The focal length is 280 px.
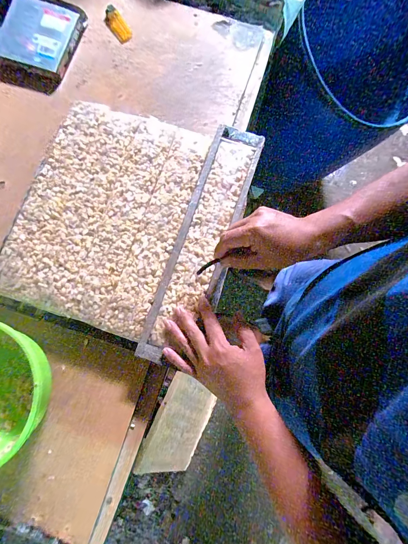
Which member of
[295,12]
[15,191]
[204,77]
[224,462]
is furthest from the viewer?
[224,462]

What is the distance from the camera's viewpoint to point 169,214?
0.461 m

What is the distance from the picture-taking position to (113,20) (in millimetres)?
599

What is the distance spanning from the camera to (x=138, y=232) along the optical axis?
456 mm

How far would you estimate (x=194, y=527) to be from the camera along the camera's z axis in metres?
1.158

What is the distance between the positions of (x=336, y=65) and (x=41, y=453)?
1267mm

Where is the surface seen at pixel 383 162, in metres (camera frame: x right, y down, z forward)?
(0.927, -0.565, 1.483)

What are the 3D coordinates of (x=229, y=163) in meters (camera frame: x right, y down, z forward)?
(0.044, -0.186, 0.487)

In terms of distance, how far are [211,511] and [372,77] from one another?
1768 mm

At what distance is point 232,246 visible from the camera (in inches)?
14.64

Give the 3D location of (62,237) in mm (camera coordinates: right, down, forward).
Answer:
(-232, -54, 445)

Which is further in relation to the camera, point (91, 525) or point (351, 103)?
point (351, 103)

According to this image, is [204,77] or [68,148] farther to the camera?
[204,77]

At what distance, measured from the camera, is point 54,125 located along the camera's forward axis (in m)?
0.538

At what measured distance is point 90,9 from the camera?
595mm

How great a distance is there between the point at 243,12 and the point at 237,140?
392 mm

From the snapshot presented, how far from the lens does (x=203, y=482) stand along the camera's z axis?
1182mm

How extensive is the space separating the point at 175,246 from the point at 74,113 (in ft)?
1.013

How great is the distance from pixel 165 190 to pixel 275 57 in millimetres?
600

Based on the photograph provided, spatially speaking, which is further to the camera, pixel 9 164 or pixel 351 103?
pixel 351 103

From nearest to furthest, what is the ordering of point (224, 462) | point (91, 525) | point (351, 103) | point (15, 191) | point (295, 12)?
point (91, 525) → point (15, 191) → point (295, 12) → point (351, 103) → point (224, 462)

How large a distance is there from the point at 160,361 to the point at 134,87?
535 millimetres

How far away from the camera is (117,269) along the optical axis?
0.441m
